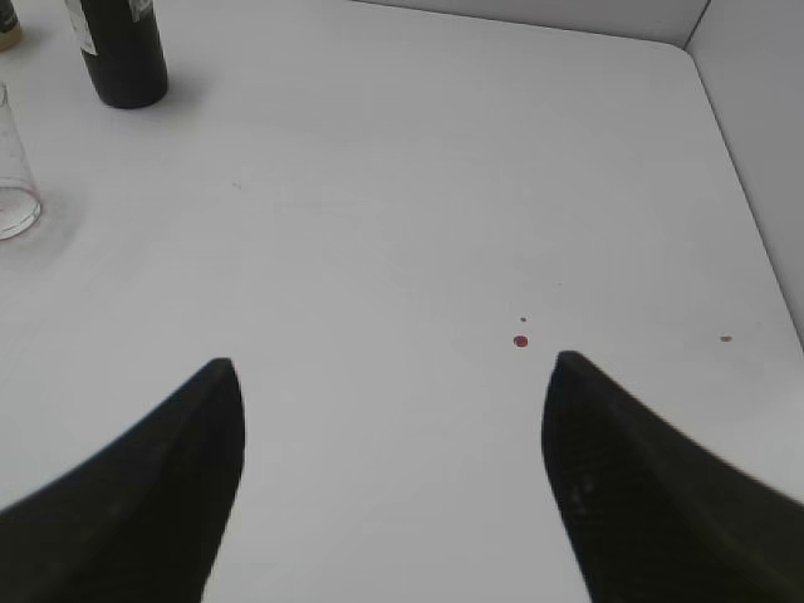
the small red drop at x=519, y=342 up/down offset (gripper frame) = Down by 12.9 cm.
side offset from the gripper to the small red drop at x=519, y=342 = Right by 8.2 cm.
